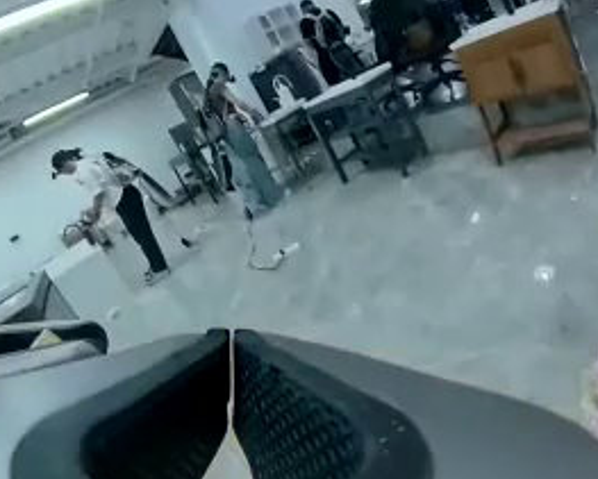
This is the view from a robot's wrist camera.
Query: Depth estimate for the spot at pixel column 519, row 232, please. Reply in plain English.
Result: Relative to the camera, the spot at pixel column 519, row 232 sits at a depth of 144.2 centimeters.
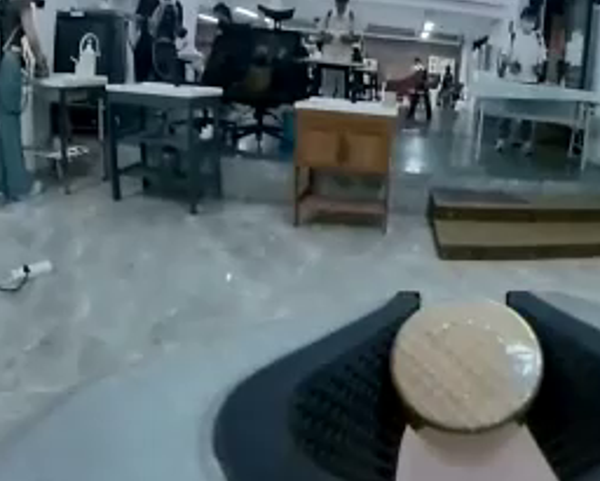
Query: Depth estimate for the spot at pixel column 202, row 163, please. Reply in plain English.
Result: Relative to the camera, the spot at pixel column 202, row 163 sits at a depth of 273.5 centimeters.
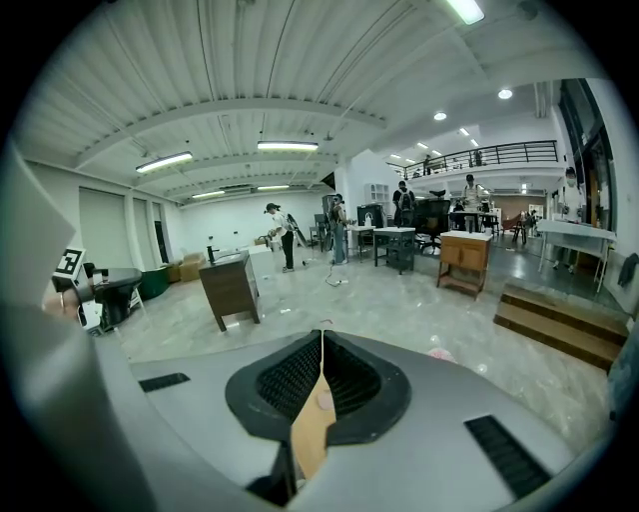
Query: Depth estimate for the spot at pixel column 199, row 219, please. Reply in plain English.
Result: Relative to the camera, the spot at pixel column 199, row 219 sits at a depth of 451.6 centimeters.
